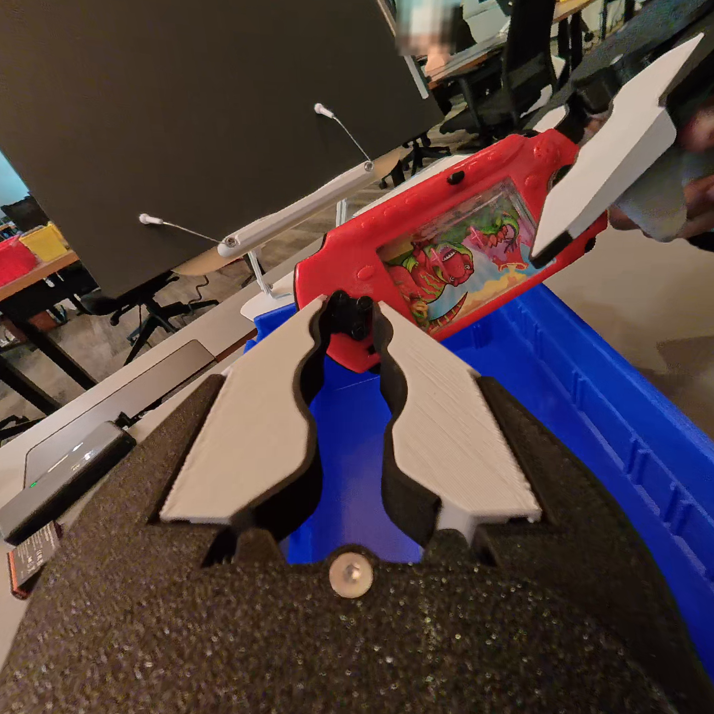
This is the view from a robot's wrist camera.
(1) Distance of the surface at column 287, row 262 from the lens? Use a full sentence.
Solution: The surface at column 287, row 262 sits 68.7 cm from the camera.
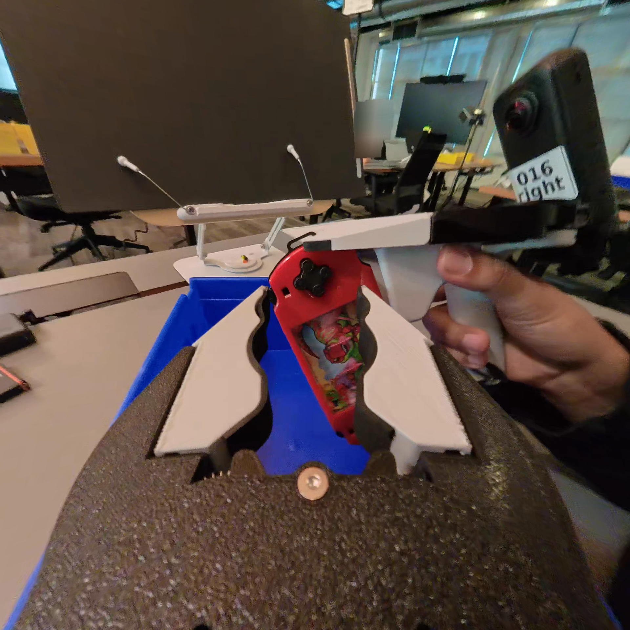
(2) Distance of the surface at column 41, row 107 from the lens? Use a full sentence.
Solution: The surface at column 41, row 107 sits 28.5 cm from the camera.
